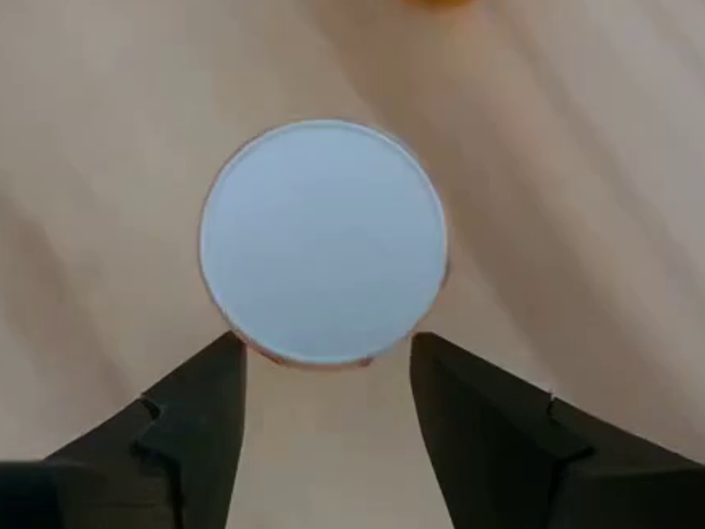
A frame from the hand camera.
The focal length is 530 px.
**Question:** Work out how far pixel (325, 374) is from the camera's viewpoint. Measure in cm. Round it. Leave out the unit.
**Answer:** 16

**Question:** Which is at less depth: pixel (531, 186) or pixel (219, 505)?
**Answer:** pixel (219, 505)

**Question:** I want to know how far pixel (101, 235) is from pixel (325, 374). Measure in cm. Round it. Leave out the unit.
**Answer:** 8

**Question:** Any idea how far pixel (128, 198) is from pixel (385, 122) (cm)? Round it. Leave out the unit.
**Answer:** 8

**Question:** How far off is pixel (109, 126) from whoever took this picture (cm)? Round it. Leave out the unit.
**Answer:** 16

